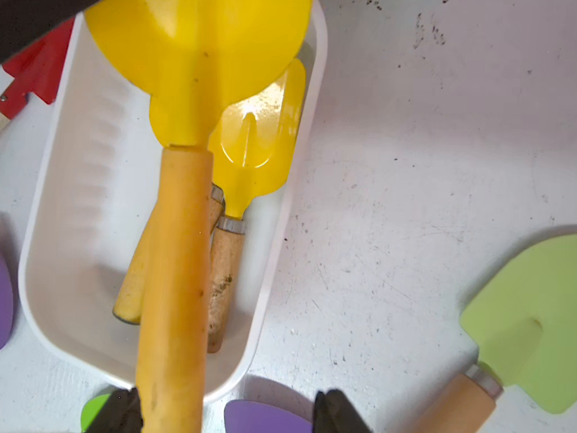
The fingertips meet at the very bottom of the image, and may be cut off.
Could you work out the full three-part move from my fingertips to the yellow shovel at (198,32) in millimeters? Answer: 14 millimetres left / 77 millimetres up / 81 millimetres forward
